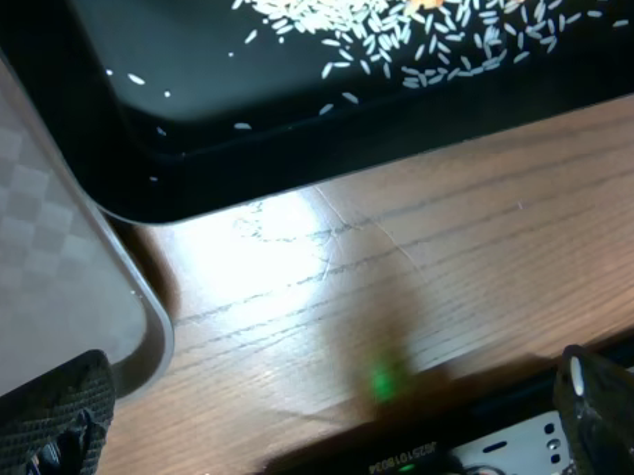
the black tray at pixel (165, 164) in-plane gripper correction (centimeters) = left 7, up 2
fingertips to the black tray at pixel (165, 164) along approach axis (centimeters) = 11
